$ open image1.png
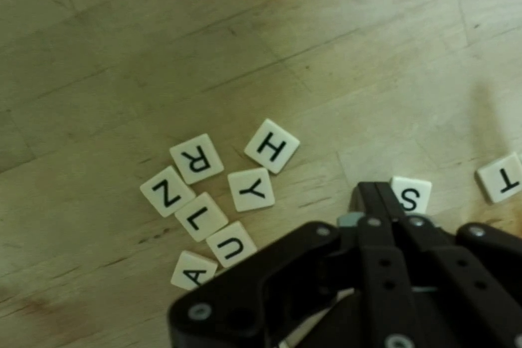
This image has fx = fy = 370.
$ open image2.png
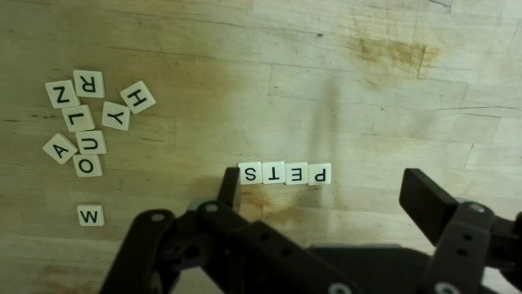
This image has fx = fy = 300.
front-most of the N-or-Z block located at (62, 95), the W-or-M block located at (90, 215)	The N-or-Z block
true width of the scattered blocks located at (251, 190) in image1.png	2 centimetres
